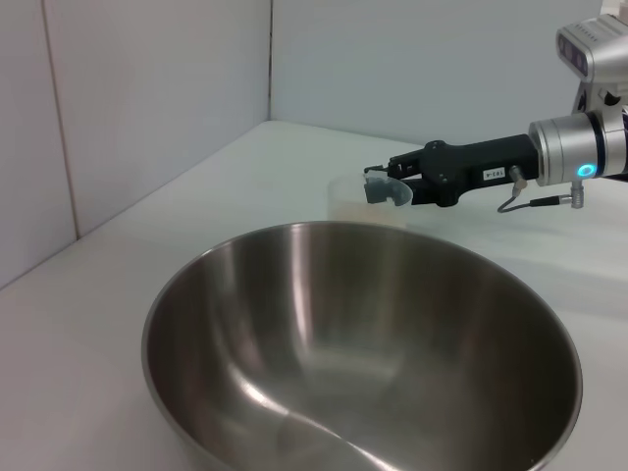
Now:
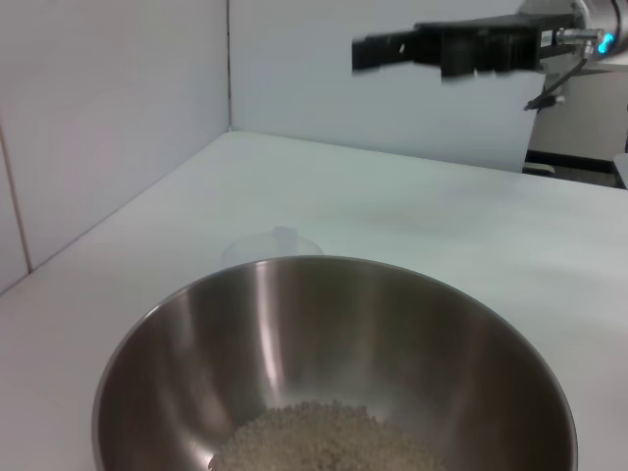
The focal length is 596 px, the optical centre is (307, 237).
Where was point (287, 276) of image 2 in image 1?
[320, 239]
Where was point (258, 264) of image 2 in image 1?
[294, 226]
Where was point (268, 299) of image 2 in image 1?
[302, 259]
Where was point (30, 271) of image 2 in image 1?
[79, 237]
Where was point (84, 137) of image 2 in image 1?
[135, 117]
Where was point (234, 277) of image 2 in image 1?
[272, 235]
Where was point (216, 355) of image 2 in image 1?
[254, 305]
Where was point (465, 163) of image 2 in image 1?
hidden
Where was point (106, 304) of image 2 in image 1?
[151, 266]
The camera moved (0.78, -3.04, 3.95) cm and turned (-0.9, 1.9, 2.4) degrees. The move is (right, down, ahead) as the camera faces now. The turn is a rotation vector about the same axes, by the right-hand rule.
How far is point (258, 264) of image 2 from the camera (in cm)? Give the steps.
Match in image 1: (294, 226)
Lens distortion: small
With the camera's turn undone = (294, 226) rotated by (0.9, -1.9, -2.4) degrees = (274, 218)
Parallax in y = 218 − 264 = -46 px
Pixels from centre = 218 − 237 = -19 px
Depth = (focal length × move down − pixels from centre × move ahead) ÷ parallax = (596 × (-3.04) − (-19) × 3.95) ÷ (-46) = (-1811.84 − (-75.05)) ÷ (-46) = -1736.79 ÷ (-46) = 37.8 cm
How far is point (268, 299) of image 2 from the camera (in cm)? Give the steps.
Match in image 1: (302, 259)
Lens distortion: small
With the camera's turn undone = (302, 259) rotated by (0.9, -1.9, -2.4) degrees = (283, 250)
Parallax in y = 250 − 299 = -49 px
Pixels from centre = 250 − 237 = 13 px
Depth = (focal length × move down − pixels from centre × move ahead) ÷ parallax = (596 × (-3.04) − 13 × 3.95) ÷ (-49) = (-1811.84 − 51.35) ÷ (-49) = -1863.19 ÷ (-49) = 38.0 cm
